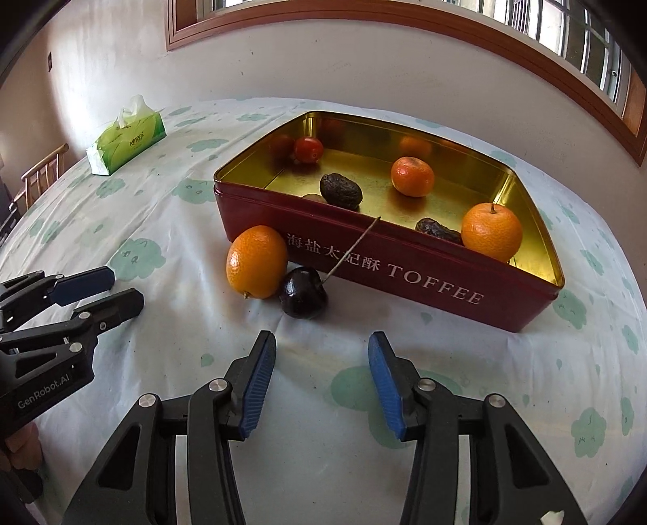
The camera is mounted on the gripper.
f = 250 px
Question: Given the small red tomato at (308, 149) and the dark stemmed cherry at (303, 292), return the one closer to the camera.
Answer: Pretty sure it's the dark stemmed cherry.

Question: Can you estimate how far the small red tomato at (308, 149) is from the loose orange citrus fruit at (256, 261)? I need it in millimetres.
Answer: About 158 millimetres apart.

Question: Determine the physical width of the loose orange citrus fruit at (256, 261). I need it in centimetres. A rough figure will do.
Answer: About 3 centimetres.

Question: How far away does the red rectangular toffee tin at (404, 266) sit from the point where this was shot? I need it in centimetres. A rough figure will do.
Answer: Somewhere near 13 centimetres.

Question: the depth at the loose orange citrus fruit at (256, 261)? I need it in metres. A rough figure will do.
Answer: Around 0.13 metres.

